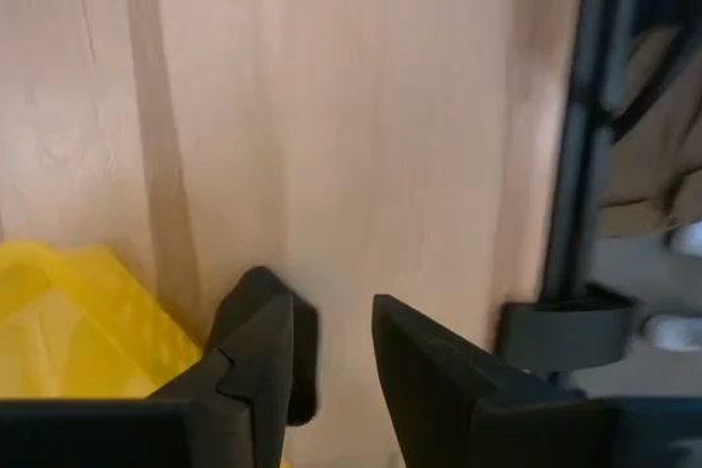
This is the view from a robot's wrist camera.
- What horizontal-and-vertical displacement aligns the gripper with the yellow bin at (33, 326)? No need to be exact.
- 10 cm to the left; 2 cm down
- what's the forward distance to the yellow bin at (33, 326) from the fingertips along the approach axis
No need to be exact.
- 2 cm
